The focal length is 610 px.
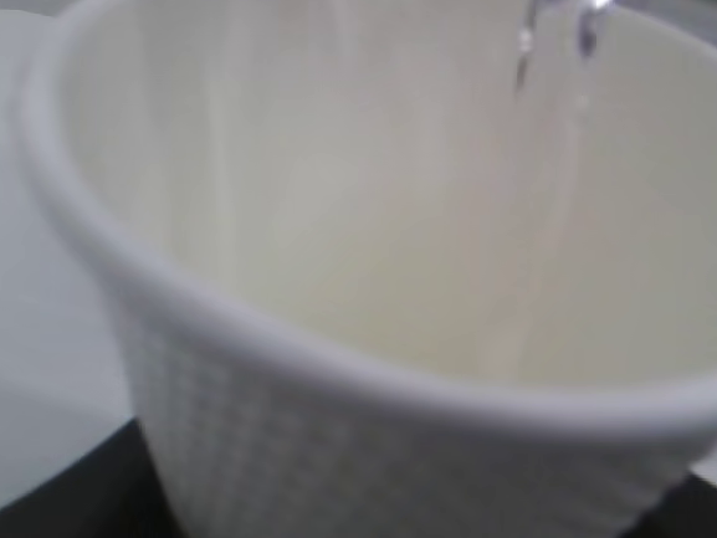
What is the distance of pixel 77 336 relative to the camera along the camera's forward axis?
25.4 centimetres

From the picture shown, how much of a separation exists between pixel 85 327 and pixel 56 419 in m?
0.047

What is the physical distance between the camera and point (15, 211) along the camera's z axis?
31.1 centimetres

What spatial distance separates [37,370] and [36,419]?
0.023 meters

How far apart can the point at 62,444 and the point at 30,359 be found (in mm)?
44

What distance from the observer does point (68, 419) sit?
223mm

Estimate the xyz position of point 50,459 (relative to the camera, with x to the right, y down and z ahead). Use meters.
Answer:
(-0.104, 0.064, 0.209)

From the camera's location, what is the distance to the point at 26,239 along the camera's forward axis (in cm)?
29.7

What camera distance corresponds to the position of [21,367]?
0.237 meters

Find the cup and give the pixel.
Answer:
(334, 288)

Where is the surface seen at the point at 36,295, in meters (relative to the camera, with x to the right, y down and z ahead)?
(-0.140, 0.011, 0.268)

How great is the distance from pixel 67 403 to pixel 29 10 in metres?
0.456

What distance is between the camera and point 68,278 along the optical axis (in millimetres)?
279

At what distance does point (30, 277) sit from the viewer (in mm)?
275

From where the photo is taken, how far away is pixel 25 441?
0.213m
